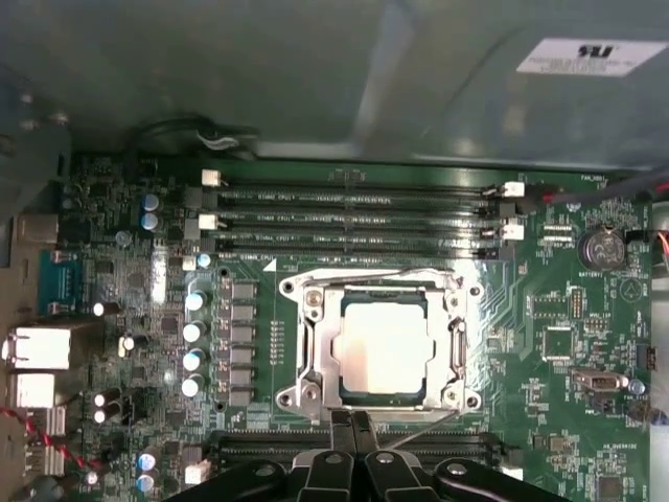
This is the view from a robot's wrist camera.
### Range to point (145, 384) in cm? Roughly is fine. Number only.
20

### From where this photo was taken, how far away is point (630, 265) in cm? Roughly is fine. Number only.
21

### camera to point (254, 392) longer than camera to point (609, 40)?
yes

